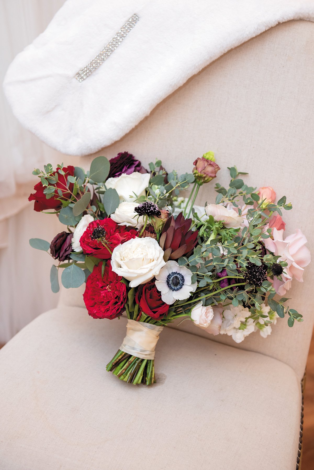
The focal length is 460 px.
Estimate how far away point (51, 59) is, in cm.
81.2
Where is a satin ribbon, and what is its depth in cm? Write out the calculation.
Position in the image: (140, 339)
Edges: (131, 354), (151, 324)
Span in pixels = √((151 - 131)² + (354 - 324)²) = 36 px
True span ≈ 5.6 cm
Depth = focal length × true span / span in pixels = 460 × 5.6 / 36 = 71.6 cm
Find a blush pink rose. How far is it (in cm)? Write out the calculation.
Position in the image: (290, 256)
Edges: (283, 229), (284, 294)
Span in pixels = √((284 - 283)² + (294 - 229)²) = 65 px
True span ≈ 10.0 cm
Depth = focal length × true span / span in pixels = 460 × 10.0 / 65 = 70.8 cm
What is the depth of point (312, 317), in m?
0.81
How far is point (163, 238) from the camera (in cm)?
65.6
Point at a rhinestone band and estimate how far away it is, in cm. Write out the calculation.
Position in the image: (107, 49)
Edges: (78, 80), (138, 16)
Span in pixels = √((138 - 78)² + (80 - 16)²) = 88 px
True span ≈ 15.3 cm
Depth = focal length × true span / span in pixels = 460 × 15.3 / 88 = 80.0 cm
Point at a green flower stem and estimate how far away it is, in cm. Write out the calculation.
Position in the image: (212, 293)
Edges: (180, 305), (246, 282)
Span in pixels = √((246 - 180)² + (305 - 282)²) = 70 px
True span ≈ 10.1 cm
Depth = focal length × true span / span in pixels = 460 × 10.1 / 70 = 66.4 cm
